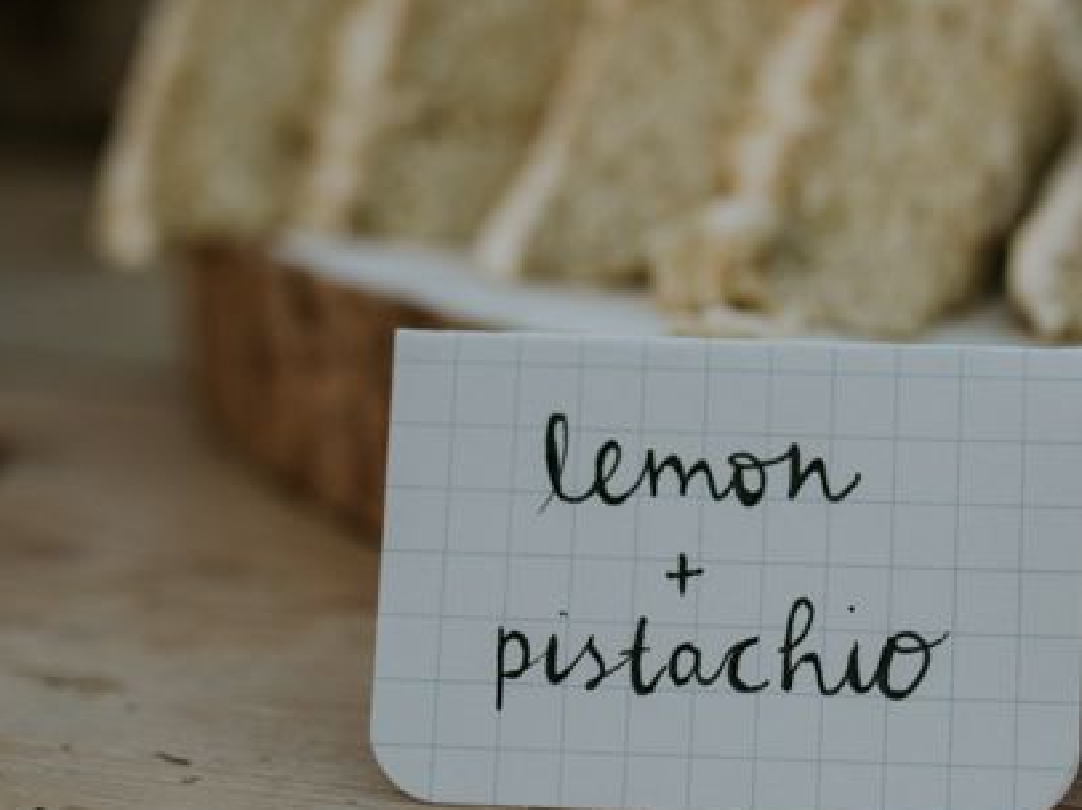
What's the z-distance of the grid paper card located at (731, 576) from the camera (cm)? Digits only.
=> 39.6
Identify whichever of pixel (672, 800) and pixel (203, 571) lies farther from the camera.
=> pixel (203, 571)
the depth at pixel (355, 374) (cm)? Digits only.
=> 48.3
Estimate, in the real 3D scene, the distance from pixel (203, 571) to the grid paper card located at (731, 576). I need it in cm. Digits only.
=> 11.7
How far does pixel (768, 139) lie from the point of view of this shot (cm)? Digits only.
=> 47.5
